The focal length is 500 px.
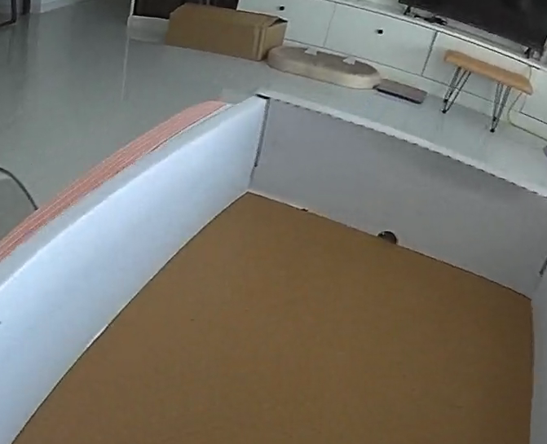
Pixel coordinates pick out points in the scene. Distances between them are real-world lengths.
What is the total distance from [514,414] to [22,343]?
0.301 m

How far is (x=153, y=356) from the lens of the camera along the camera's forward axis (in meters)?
0.291

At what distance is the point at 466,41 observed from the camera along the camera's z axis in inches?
98.30

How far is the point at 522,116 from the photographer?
2.531 meters

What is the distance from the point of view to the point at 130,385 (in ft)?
0.893

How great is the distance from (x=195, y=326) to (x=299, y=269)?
96mm

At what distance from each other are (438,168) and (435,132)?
1984 millimetres

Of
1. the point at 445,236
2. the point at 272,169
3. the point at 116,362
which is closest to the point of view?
the point at 116,362

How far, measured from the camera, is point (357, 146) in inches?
16.16

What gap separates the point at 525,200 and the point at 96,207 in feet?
1.021

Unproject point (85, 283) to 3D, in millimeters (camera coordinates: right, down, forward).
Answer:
(-110, 29, 277)

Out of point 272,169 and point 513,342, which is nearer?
point 513,342

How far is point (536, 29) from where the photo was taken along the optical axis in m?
2.436

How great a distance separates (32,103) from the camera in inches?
84.20

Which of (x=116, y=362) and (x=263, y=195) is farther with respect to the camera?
(x=263, y=195)

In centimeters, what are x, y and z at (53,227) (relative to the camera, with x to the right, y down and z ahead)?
(-11.8, -0.3, 25.2)

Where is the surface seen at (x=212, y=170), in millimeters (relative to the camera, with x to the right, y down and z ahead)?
(-48, -40, 387)

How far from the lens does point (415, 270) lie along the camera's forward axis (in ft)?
1.290

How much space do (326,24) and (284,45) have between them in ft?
0.928

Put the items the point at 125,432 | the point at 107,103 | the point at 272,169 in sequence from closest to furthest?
the point at 125,432, the point at 272,169, the point at 107,103

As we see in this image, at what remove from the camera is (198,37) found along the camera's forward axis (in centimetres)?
276.8

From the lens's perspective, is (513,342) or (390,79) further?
(390,79)

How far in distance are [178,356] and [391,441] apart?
0.136m
